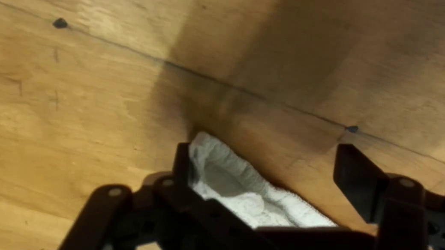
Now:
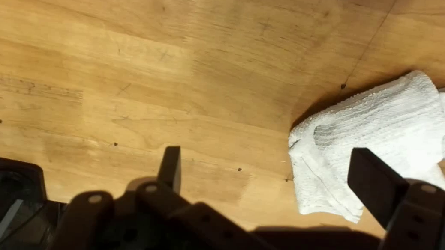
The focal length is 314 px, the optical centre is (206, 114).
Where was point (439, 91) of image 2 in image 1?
out of view
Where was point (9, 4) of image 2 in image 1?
out of view
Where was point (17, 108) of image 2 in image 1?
out of view
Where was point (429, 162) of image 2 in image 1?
out of view
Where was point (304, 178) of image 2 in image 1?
out of view
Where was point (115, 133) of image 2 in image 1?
out of view
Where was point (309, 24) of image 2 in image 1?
hidden
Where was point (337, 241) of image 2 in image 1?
on the gripper
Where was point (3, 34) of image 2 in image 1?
out of view
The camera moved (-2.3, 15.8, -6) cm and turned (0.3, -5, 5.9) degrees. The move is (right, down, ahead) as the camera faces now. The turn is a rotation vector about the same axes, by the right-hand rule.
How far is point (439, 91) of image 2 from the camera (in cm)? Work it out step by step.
Same point in image 1: out of view, so can't triangulate
Estimated depth: about 30.5 cm
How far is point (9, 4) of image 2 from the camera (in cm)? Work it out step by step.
Same point in image 1: out of view, so can't triangulate
Estimated depth: about 28.3 cm
